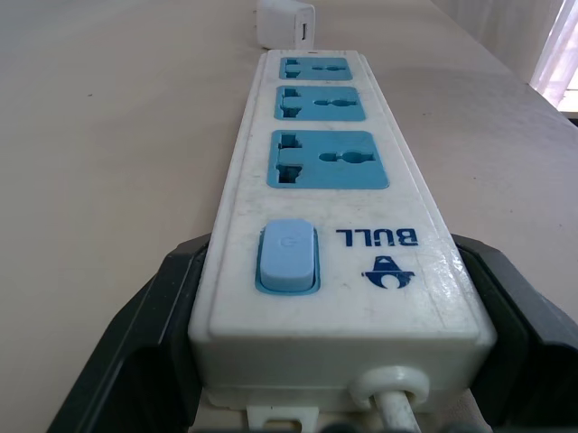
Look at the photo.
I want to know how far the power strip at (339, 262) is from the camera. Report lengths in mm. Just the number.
74
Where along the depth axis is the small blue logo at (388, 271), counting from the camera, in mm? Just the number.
72
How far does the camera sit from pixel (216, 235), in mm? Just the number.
83
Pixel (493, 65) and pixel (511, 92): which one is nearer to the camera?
pixel (511, 92)
